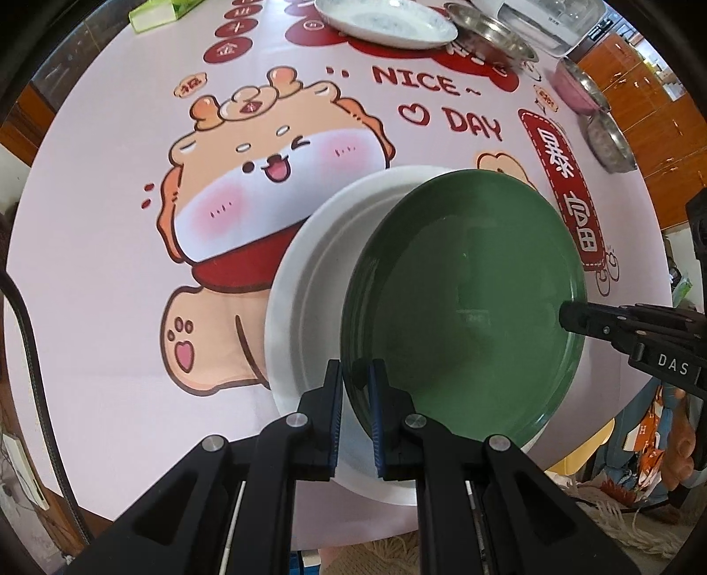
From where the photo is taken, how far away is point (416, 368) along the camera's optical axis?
0.132 m

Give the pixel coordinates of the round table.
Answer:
(97, 248)

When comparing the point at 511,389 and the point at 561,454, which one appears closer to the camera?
the point at 511,389

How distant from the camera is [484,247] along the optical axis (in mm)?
138

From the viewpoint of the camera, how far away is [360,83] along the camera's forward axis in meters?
0.187

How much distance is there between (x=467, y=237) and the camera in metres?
0.136

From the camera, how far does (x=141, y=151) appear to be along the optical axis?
0.151 meters

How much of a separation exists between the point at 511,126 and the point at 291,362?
1.013 feet

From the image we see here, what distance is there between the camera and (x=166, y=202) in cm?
15.2

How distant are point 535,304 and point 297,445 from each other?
0.157m

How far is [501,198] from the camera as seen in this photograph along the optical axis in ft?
0.432

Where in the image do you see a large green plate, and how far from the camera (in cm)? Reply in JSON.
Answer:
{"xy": [464, 300], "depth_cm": 13.8}

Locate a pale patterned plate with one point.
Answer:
[385, 22]

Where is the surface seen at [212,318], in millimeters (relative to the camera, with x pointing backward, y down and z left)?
(-150, 11, 85)

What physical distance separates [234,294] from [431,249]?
0.115 m

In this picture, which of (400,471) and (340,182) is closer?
(400,471)

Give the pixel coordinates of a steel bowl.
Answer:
(613, 141)

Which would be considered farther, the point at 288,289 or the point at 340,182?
the point at 340,182

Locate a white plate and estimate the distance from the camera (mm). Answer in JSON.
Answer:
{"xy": [309, 282], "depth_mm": 145}

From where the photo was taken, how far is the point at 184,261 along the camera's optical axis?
15.0 centimetres

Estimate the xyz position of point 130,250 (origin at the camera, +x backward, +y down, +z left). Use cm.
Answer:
(-14.4, -3.5, 15.7)

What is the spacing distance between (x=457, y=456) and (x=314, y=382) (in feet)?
0.310

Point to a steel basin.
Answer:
[490,32]
